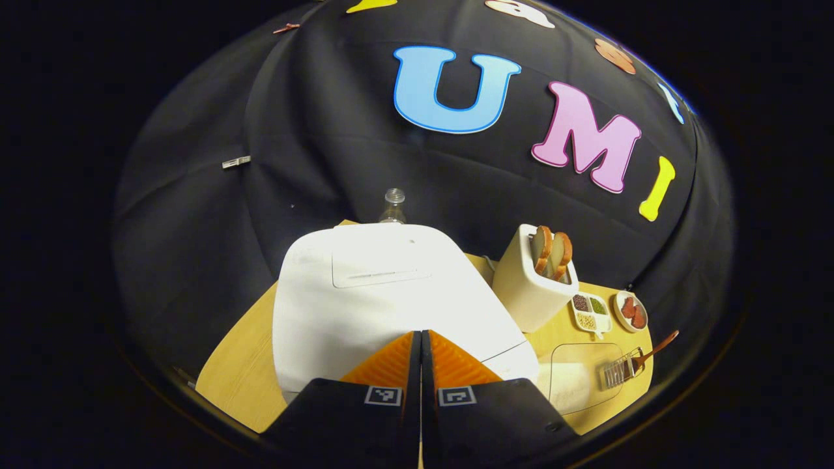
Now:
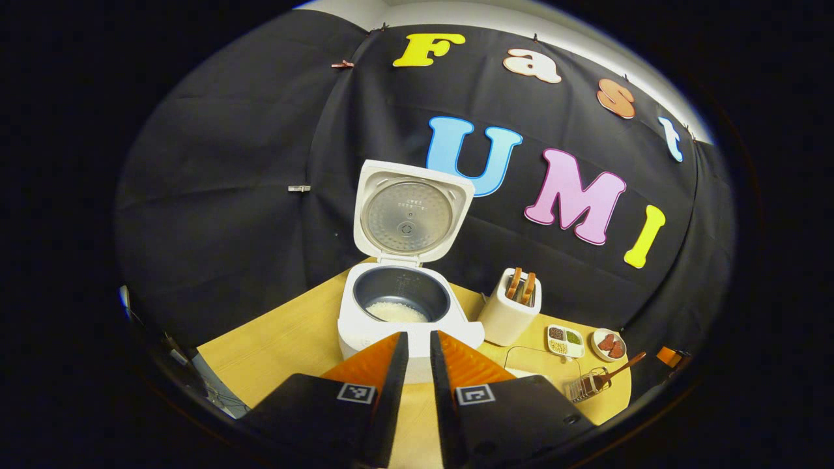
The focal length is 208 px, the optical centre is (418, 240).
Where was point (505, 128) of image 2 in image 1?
[498, 57]
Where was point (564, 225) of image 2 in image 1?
[579, 168]
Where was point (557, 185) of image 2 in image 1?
[569, 122]
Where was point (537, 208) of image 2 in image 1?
[547, 147]
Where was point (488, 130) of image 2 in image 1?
[476, 57]
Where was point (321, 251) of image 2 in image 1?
[278, 231]
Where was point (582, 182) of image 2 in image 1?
[596, 121]
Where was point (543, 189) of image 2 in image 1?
[553, 125]
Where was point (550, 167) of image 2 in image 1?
[559, 101]
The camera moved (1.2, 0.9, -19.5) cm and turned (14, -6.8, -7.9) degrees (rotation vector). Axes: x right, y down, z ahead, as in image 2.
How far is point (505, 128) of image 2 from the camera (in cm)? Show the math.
Match in image 1: (498, 57)
Lens distortion: too large to triangulate
Estimated depth ~ 56.7 cm
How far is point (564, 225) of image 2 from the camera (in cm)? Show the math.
Match in image 1: (579, 168)
Lens distortion: too large to triangulate
Estimated depth ~ 58.4 cm
